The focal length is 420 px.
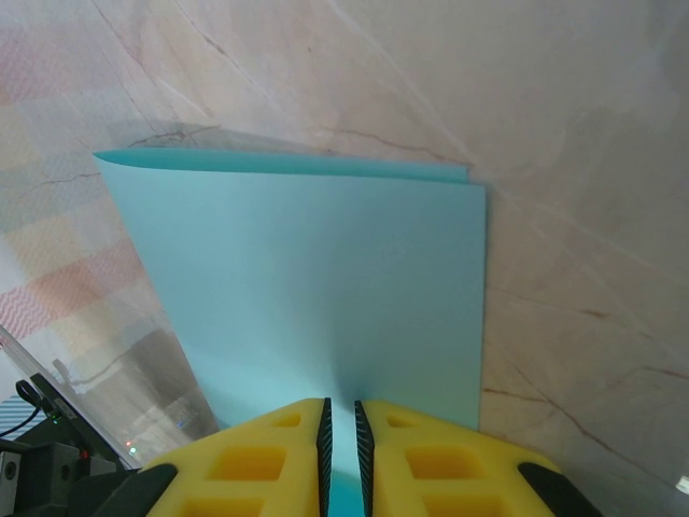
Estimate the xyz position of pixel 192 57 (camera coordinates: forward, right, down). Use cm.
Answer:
(7.4, -2.6, -3.6)

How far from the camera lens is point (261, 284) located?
0.091 metres

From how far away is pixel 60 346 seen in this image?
319 millimetres

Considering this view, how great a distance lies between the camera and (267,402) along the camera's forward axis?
122 mm

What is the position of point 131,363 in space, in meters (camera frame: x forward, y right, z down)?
(0.203, -0.100, 0.050)

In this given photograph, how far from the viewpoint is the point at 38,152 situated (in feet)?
0.481

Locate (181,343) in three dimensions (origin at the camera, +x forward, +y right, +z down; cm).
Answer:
(14.0, -5.2, 2.8)

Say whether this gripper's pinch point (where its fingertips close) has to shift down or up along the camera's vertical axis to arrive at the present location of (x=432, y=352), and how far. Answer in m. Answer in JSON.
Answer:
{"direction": "up", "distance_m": 0.020}

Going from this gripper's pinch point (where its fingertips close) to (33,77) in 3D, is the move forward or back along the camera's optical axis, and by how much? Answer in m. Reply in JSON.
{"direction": "forward", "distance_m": 0.027}

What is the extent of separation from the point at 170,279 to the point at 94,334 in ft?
0.465

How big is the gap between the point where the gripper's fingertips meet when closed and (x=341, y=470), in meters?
0.030

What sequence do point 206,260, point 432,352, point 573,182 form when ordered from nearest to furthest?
1. point 573,182
2. point 432,352
3. point 206,260

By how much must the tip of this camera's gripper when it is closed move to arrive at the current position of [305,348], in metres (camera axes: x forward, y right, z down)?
(0.001, -0.009, -0.015)

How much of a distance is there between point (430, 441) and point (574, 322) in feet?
0.101

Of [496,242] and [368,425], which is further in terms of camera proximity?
[368,425]

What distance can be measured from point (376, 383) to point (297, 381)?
0.088ft

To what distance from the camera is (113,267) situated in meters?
0.154

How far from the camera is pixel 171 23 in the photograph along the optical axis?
2.90 inches

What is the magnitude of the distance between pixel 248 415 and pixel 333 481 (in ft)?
0.114

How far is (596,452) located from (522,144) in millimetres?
46

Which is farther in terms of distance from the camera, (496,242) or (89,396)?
(89,396)

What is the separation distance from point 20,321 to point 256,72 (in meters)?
0.448

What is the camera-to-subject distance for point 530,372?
0.200 feet

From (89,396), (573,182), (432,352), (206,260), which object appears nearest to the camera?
(573,182)

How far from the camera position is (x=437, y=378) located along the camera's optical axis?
7.3 cm

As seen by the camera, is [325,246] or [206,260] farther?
[206,260]

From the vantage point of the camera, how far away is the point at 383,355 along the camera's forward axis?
7.9 centimetres
